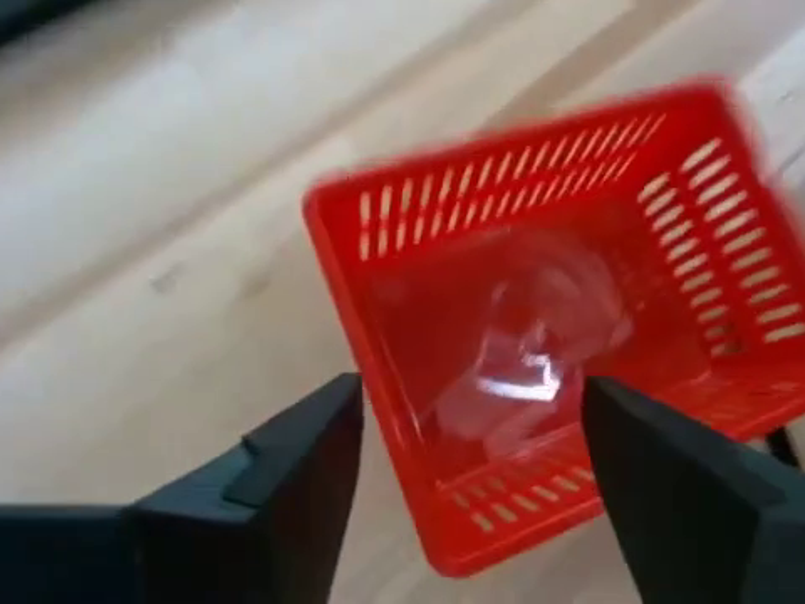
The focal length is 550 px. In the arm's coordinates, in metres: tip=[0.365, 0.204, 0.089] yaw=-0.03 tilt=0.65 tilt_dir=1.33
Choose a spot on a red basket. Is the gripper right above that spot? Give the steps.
Red basket: at (633, 173)
Going straight down, the gripper lands at: (417, 431)
Gap right in the picture ≈ 0.087 m
Gap up in the picture ≈ 0.106 m
Picture right, in the arm's axes = (cos(yaw), sin(yaw)) = (cos(-0.03), sin(-0.03)) = (1.000, -0.030)
Picture up, in the arm's axes = (-sin(yaw), cos(yaw)) = (0.030, 1.000)
Move = gap right × picture right + gap up × picture up = 0.087 × (1.000, -0.030) + 0.106 × (0.030, 1.000) = (0.090, 0.103) m
New position = tip + move = (0.365, 0.204) + (0.090, 0.103) = (0.455, 0.307) m
Length of the move = √(0.090² + 0.103²) = 0.137 m
Lined up (within 0.02 m)? 0.137 ≥ 0.02, so no
